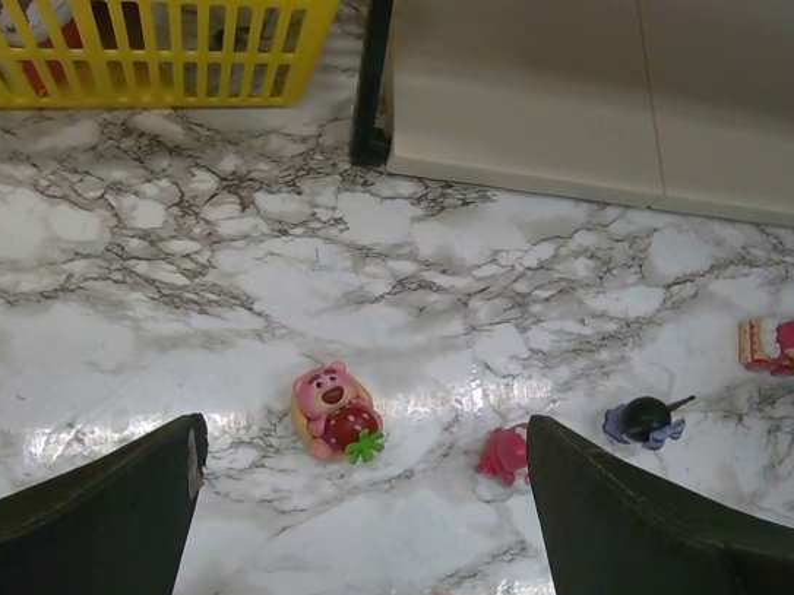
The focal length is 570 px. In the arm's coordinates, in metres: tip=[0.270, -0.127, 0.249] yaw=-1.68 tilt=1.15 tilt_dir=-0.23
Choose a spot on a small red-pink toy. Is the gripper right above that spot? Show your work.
Small red-pink toy: at (503, 461)
Going straight down, the gripper lands at: (286, 477)
Gap right in the image ≈ 0.135 m
Gap up in the image ≈ 0.009 m
Image right, in the arm's axes = (cos(yaw), sin(yaw)) = (cos(-1.68), sin(-1.68)) = (-0.109, -0.994)
Image up, in the arm's axes = (-sin(yaw), cos(yaw)) = (0.994, -0.109)
Move = gap right · image right + gap up · image up = 0.135 · (-0.109, -0.994) + 0.009 · (0.994, -0.109) = (-0.006, -0.135) m
Goal = tip + move = (0.270, -0.127) + (-0.006, -0.135) = (0.264, -0.262) m
Distance to move = √((-0.006)² + (-0.135)²) = 0.135 m
Lined up (within 0.02 m)? 0.135 ≥ 0.02, so no
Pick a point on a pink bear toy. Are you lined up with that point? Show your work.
Pink bear toy: at (337, 423)
Going straight down, the gripper lands at: (286, 477)
Gap right in the image ≈ 0.024 m
Gap up in the image ≈ 0.029 m
Image right, in the arm's axes = (cos(yaw), sin(yaw)) = (cos(-1.68), sin(-1.68)) = (-0.109, -0.994)
Image up, in the arm's axes = (-sin(yaw), cos(yaw)) = (0.994, -0.109)
Move = gap right · image right + gap up · image up = 0.024 · (-0.109, -0.994) + 0.029 · (0.994, -0.109) = (0.026, -0.027) m
Goal = tip + move = (0.270, -0.127) + (0.026, -0.027) = (0.296, -0.154) m
Distance to move = √(0.026² + (-0.027)²) = 0.037 m
Lined up (within 0.02 m)? 0.037 ≥ 0.02, so no
